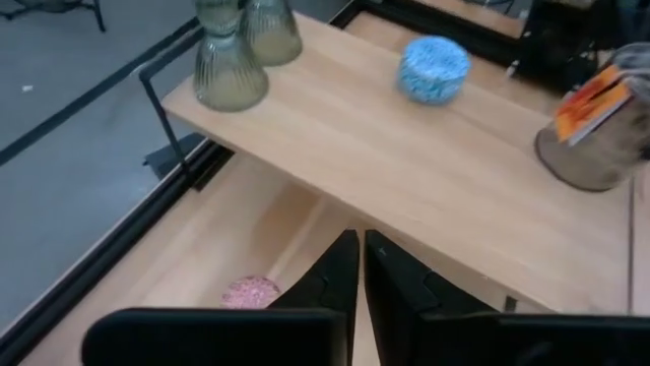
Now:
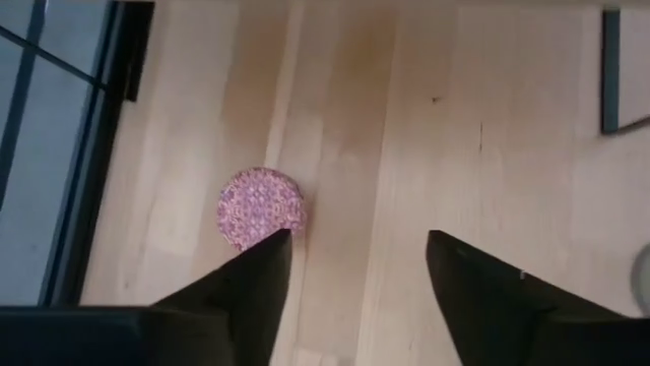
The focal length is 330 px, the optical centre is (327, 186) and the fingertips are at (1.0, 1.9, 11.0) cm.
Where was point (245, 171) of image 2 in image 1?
[255, 277]
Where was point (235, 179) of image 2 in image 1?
[246, 279]
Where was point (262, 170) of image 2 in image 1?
[267, 281]
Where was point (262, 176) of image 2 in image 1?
[266, 285]
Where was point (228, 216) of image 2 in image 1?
[230, 302]
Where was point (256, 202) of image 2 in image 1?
[254, 302]
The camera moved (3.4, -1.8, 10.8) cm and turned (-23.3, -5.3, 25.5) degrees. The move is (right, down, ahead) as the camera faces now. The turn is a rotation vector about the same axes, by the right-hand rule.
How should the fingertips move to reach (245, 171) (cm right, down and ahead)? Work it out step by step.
Match in image 1: (255, 277)
Lens distortion: small
Corrected for the turn = (255, 277) rotated by (23.3, 5.3, -25.5) degrees = (303, 159)
Shift in x = 303 - 245 = 58 px
Pixels from centre = 303 - 327 = -24 px
Depth = (focal length · move right - pixels from centre · move ahead) / shift = (330 · 3.4 - (-24) · 10.8) / 58 = (1122 - (-259.2)) / 58 = 1381.2 / 58 = 23.8 cm
Right of the camera = (x - centre x) · depth / focal length = (245 - 327) · 23.8 / 330 = -5.9 cm
Down from the camera = (y - centre y) · depth / focal length = (171 - 186) · 23.8 / 330 = -1.1 cm
From the fingertips = (right, down, depth) - fingertips = (-5.9, -1.1, 23.8) - (1.0, 1.9, 11.0) = (-6.9, -3.0, 12.8) cm
Would closing now pinch that exact spot? no
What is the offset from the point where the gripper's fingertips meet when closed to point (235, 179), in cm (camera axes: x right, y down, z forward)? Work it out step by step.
Match in image 1: (246, 279)
Lens distortion: small
Corrected for the turn = (246, 279) rotated by (23.3, 5.3, -25.5) degrees = (296, 164)
Shift in x = 296 - 235 = 61 px
Pixels from centre = 296 - 327 = -31 px
Depth = (focal length · move right - pixels from centre · move ahead) / shift = (330 · 3.4 - (-31) · 10.8) / 61 = (1122 - (-334.8)) / 61 = 1456.8 / 61 = 23.9 cm
Right of the camera = (x - centre x) · depth / focal length = (235 - 327) · 23.9 / 330 = -6.7 cm
Down from the camera = (y - centre y) · depth / focal length = (179 - 186) · 23.9 / 330 = -0.5 cm
From the fingertips = (right, down, depth) - fingertips = (-6.7, -0.5, 23.9) - (1.0, 1.9, 11.0) = (-7.7, -2.4, 12.9) cm
Would closing now pinch that exact spot? no
